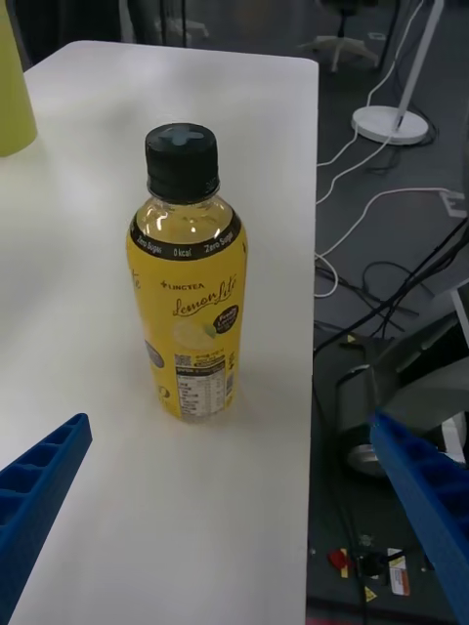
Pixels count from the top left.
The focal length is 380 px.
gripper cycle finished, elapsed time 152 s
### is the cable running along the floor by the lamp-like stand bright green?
no, it's white

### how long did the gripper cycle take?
152 s

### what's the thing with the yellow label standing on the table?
a plastic drink bottle

### depth of the point at 385,227
Report lengths in centimeters.
Roughly 169.7 cm.

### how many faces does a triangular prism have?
five

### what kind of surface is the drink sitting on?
It's on a smooth white tabletop.

